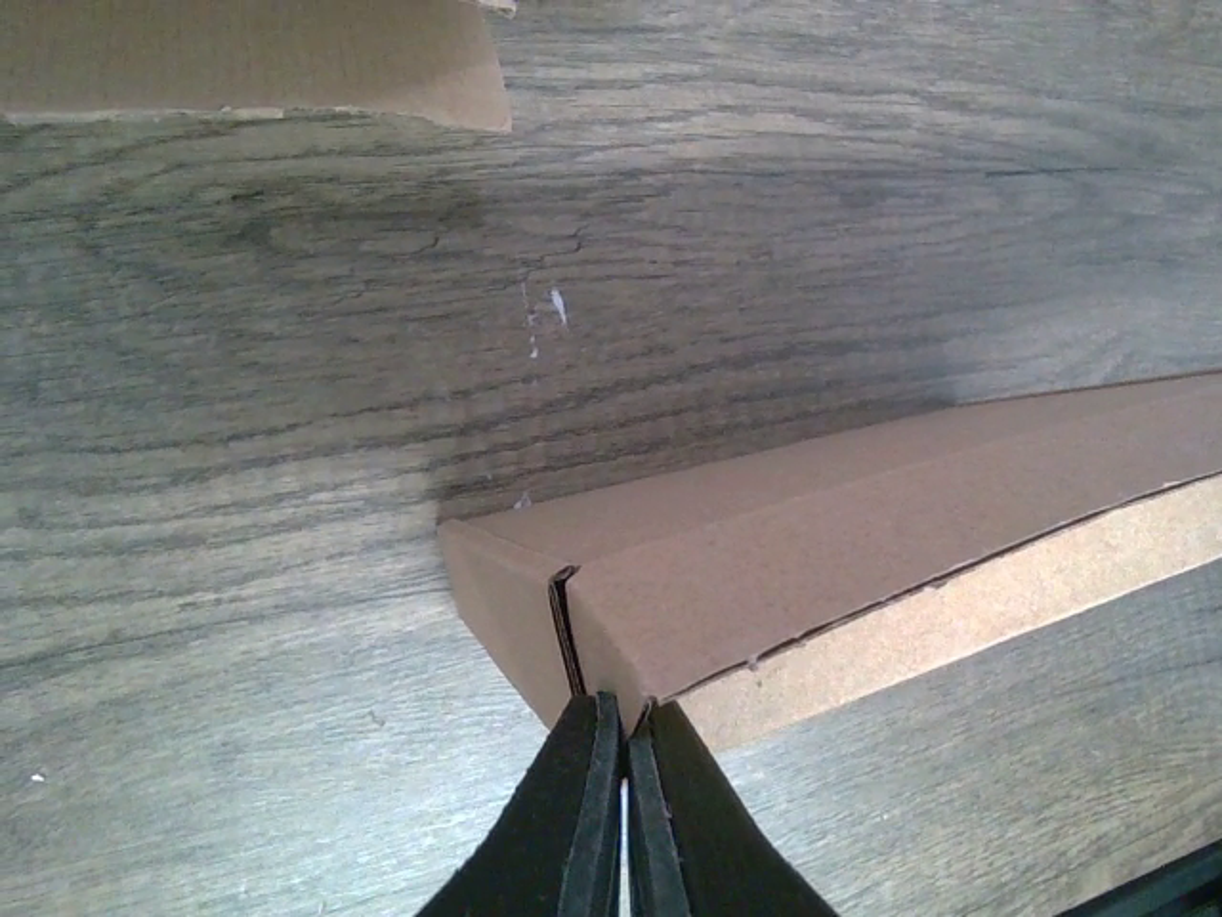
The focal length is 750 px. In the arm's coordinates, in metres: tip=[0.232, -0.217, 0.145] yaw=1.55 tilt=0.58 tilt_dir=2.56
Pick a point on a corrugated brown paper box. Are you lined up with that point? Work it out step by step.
Corrugated brown paper box: pixel (770, 587)
Where the gripper would land: (566, 688)
Offset right in the picture ≈ 0.030 m
Offset up in the picture ≈ 0.017 m
Picture right, in the arm's axes = (cos(yaw), sin(yaw)) = (cos(1.55), sin(1.55)) = (0.021, 1.000)
Picture up, in the arm's axes = (-sin(yaw), cos(yaw)) = (-1.000, 0.021)
Move = offset right × picture right + offset up × picture up = 0.030 × (0.021, 1.000) + 0.017 × (-1.000, 0.021) = (-0.016, 0.030) m
Target = tip + move = (0.232, -0.217) + (-0.016, 0.030) = (0.216, -0.187) m
Length of the move = √((-0.016)² + 0.030²) = 0.034 m
Lined up (within 0.02 m)? 0.034 ≥ 0.02, so no
